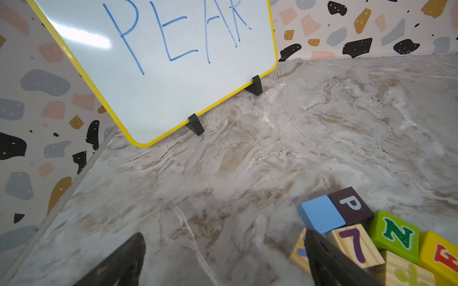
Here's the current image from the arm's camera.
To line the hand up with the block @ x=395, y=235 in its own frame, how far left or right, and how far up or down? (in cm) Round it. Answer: right: 14; down: 4
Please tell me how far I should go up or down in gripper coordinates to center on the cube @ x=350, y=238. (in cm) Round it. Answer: down: 4
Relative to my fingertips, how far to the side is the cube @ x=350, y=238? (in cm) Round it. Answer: right: 11
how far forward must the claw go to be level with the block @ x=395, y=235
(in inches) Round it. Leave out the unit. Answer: 1
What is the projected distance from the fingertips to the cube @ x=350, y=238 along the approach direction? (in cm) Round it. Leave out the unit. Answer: 3
